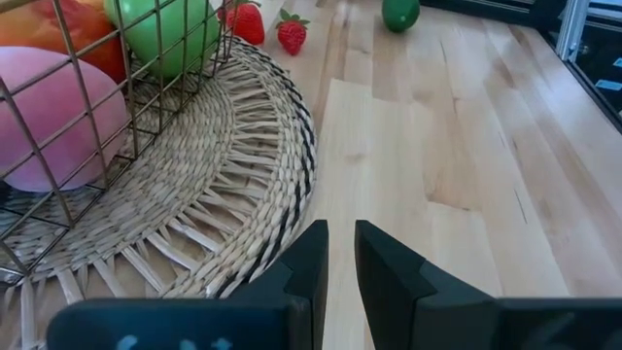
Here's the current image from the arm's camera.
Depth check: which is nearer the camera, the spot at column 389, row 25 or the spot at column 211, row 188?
spot at column 211, row 188
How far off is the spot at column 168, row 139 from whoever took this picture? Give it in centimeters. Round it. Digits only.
23
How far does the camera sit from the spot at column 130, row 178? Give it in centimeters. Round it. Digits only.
20
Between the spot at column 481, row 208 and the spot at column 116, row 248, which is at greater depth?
spot at column 481, row 208
